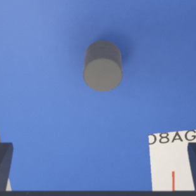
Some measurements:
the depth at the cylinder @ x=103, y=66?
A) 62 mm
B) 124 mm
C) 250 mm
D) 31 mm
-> C
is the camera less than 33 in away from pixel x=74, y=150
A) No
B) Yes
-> B
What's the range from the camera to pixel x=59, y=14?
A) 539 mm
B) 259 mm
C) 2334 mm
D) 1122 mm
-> B
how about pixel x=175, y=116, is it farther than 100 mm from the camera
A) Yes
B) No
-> A
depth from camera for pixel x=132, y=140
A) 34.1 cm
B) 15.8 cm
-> A
